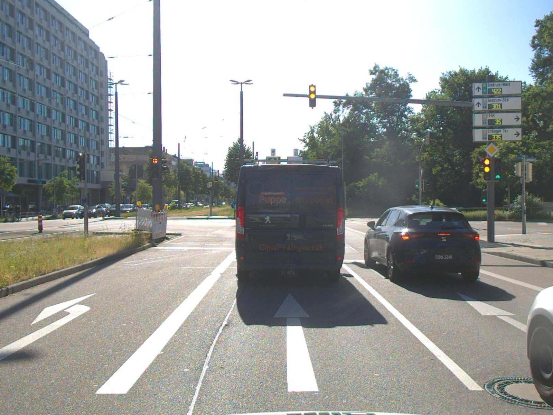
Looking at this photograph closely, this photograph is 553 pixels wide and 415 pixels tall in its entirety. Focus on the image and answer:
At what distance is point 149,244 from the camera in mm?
18913

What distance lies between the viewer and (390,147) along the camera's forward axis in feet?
202

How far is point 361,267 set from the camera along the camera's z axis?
13.2m

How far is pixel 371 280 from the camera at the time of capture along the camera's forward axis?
10811 millimetres

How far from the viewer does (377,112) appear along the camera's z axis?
73.3m

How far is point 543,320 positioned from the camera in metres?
4.57

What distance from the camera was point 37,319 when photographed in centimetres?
742

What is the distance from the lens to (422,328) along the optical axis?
6.88 metres

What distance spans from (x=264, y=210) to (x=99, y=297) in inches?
123

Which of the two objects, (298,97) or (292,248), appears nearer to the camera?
(292,248)

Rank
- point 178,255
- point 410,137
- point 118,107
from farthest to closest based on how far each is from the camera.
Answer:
1. point 410,137
2. point 118,107
3. point 178,255

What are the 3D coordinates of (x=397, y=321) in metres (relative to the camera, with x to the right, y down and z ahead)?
(1.57, 1.41, 7.22)

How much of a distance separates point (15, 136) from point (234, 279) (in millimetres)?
75242

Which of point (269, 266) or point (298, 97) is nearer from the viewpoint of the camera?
point (269, 266)

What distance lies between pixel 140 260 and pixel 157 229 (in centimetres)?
651

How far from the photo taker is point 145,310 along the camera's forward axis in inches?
313

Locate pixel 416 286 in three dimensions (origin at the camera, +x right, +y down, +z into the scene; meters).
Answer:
(2.57, 1.38, 10.15)

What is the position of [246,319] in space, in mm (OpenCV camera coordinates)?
(-393, 1418, 7428)

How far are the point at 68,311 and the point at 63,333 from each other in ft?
4.57

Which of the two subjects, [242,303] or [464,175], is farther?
[464,175]

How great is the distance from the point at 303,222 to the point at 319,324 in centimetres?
334

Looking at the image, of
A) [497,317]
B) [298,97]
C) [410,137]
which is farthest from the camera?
[410,137]

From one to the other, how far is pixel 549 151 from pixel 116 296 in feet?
151
